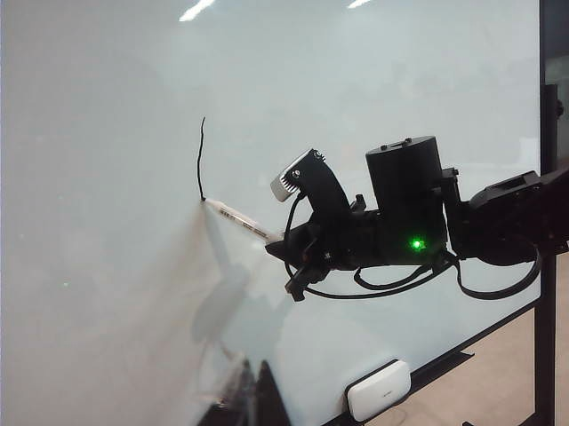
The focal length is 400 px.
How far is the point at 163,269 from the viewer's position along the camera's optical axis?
511 millimetres

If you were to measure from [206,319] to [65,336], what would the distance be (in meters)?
0.167

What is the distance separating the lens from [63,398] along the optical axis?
1.569ft

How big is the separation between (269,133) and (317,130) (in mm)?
77

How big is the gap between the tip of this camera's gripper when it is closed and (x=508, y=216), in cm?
29.0

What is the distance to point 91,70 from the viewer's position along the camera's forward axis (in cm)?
44.0

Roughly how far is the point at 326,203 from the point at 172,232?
0.705 ft

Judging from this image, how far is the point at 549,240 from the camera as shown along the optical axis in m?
0.313

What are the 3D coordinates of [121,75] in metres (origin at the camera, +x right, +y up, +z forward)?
(-0.191, 0.155, 0.455)

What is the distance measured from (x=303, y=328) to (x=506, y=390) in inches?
52.32

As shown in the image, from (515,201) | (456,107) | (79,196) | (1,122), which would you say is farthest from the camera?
(456,107)

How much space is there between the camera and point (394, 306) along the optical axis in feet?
2.352

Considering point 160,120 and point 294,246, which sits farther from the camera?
point 160,120

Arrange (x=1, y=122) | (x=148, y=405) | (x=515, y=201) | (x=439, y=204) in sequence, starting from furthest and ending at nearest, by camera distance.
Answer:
(x=148, y=405) → (x=1, y=122) → (x=439, y=204) → (x=515, y=201)

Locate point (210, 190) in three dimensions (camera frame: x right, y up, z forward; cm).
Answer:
(-10.7, 3.1, 52.4)

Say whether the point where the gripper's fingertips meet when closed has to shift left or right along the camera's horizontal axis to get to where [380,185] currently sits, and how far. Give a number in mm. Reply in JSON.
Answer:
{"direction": "right", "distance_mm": 88}

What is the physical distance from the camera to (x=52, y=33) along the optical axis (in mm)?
417

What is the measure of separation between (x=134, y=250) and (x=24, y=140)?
0.541 ft

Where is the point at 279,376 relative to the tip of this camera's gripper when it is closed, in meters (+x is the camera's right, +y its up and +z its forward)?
(-0.010, -0.212, 0.526)

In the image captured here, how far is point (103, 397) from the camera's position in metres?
0.500

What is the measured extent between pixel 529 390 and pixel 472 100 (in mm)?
1328

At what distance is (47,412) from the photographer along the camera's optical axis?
47.2 cm

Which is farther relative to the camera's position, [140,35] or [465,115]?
[465,115]

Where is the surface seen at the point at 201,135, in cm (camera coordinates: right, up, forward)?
(-11.4, 9.9, 50.8)

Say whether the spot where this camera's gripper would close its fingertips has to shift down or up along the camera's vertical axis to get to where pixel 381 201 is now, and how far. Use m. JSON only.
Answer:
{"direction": "up", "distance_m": 0.049}

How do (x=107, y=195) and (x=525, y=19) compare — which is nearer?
(x=107, y=195)

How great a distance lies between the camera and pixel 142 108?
471 mm
